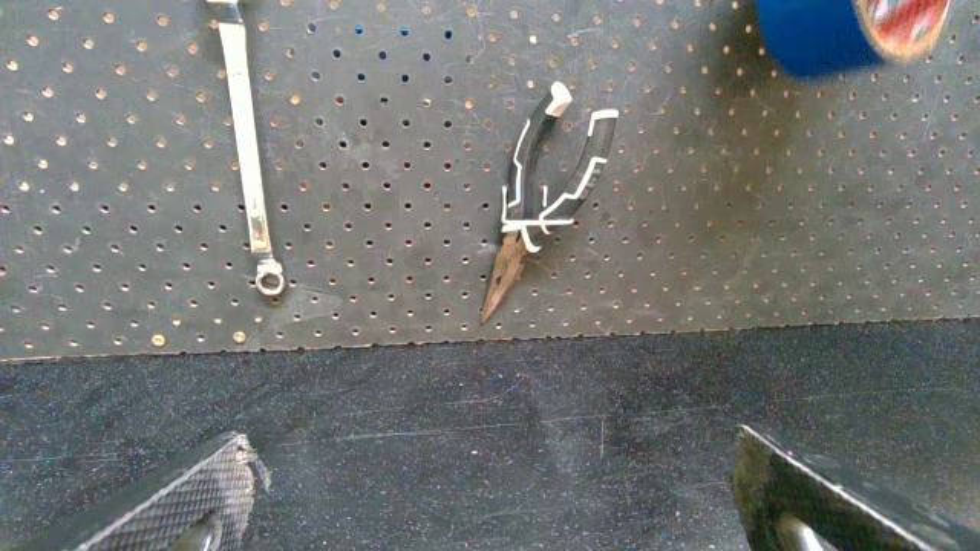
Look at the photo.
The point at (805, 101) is 17 cm above the table.
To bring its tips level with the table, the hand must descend 15 cm.
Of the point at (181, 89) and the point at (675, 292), the point at (675, 292) is lower.
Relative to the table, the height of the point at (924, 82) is 19 cm.
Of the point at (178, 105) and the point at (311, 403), the point at (311, 403) is lower.
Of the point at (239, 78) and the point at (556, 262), the point at (239, 78) is higher.
